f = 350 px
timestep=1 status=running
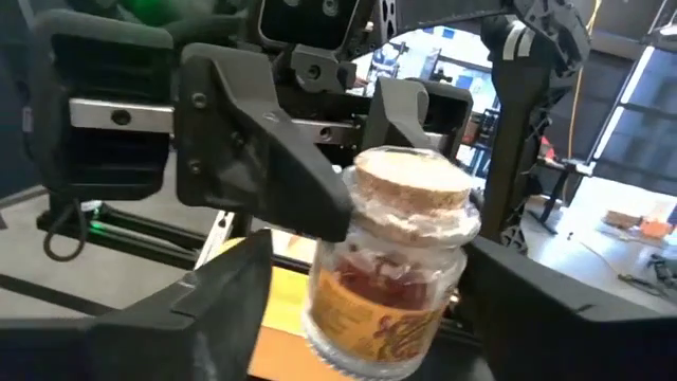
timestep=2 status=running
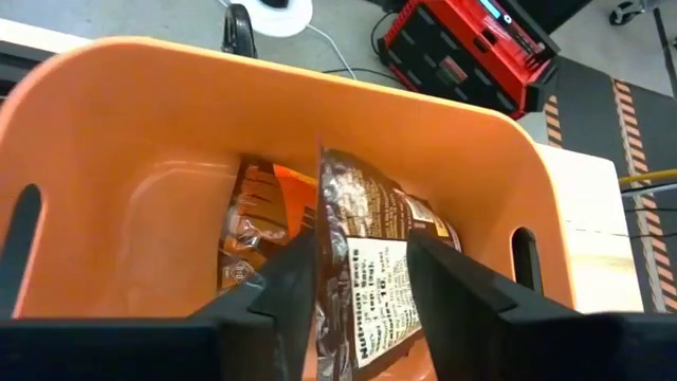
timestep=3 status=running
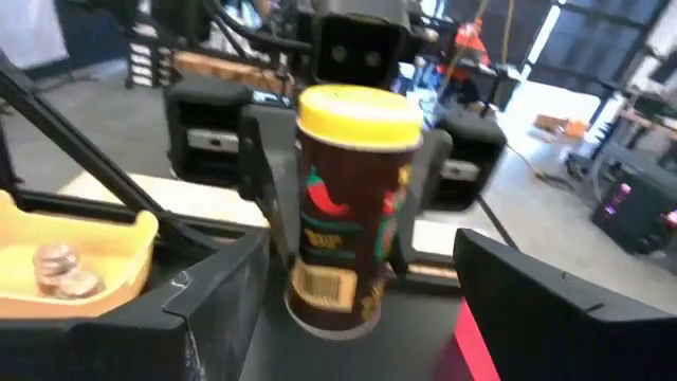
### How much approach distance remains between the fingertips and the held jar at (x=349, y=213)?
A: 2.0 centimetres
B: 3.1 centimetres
A

